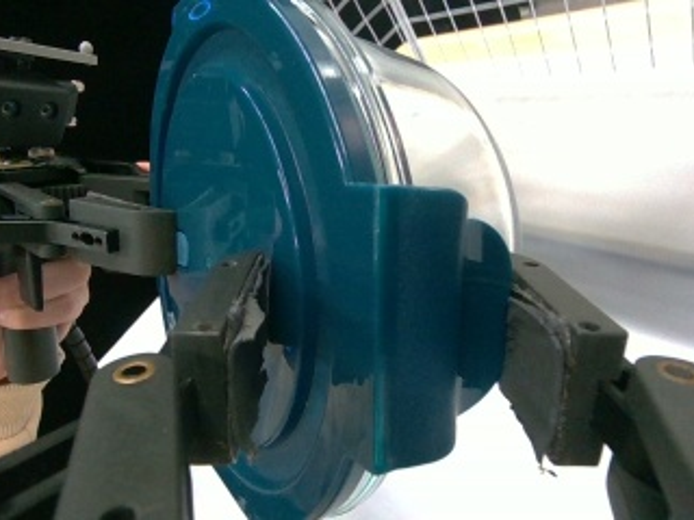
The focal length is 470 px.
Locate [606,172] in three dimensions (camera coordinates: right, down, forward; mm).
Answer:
(165, -56, 303)

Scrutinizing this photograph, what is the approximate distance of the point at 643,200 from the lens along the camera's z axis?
0.912 ft

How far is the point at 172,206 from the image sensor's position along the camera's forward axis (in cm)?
18.0

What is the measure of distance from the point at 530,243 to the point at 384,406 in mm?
269

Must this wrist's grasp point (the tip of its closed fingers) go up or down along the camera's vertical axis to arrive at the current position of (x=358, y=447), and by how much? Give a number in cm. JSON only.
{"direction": "down", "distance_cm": 2.6}

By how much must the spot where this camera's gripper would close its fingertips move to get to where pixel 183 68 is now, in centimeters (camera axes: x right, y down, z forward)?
(-6.2, -7.2, 4.6)

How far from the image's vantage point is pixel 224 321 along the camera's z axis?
0.07 meters

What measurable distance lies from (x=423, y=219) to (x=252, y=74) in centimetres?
5.7

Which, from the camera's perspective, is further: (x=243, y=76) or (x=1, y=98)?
(x=1, y=98)

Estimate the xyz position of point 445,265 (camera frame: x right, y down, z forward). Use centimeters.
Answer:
(1.6, 0.1, 7.7)

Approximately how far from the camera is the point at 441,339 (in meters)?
0.08

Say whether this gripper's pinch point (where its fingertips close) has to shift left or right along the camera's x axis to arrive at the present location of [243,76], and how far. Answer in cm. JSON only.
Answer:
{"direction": "left", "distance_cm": 3.0}

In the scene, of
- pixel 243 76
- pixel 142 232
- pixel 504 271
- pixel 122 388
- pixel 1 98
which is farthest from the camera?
pixel 1 98

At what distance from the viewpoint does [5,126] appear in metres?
0.21

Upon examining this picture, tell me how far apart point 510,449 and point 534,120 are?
0.25 meters

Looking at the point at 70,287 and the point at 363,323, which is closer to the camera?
the point at 363,323

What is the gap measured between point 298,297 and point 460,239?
0.03m

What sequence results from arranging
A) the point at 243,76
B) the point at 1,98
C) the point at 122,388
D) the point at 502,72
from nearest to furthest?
the point at 122,388 → the point at 243,76 → the point at 1,98 → the point at 502,72

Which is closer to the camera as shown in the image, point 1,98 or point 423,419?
point 423,419

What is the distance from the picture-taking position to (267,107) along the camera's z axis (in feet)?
0.32

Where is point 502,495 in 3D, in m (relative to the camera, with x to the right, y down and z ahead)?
(0.077, 0.117, 0.235)

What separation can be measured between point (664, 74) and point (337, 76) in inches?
13.39

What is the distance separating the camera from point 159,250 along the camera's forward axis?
0.17 m

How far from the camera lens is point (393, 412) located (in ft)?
0.25

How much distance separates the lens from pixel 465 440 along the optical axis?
0.26 meters

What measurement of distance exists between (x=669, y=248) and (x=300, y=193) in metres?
0.25

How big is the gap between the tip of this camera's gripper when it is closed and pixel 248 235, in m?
0.03
